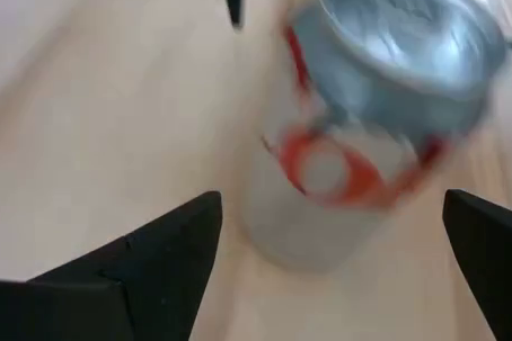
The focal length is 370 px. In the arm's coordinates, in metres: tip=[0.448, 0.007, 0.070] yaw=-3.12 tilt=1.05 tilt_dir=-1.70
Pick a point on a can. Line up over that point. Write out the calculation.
Can: pixel (379, 105)
Where the gripper would land: (281, 282)
Error right in the image ≈ 0.002 m
Error up in the image ≈ 0.014 m
Image right, in the arm's axes = (cos(yaw), sin(yaw)) = (cos(-3.12), sin(-3.12)) = (-1.000, -0.022)
Image up, in the arm's axes = (-sin(yaw), cos(yaw)) = (0.022, -1.000)
Move = error right · image right + error up · image up = 0.002 · (-1.000, -0.022) + 0.014 · (0.022, -1.000) = (-0.002, -0.014) m
Goal = tip + move = (0.448, 0.007) + (-0.002, -0.014) = (0.446, -0.007) m
Distance to move = √((-0.002)² + (-0.014)²) = 0.014 m
Already lined up (within 0.02 m)? 0.014 < 0.02, so yes
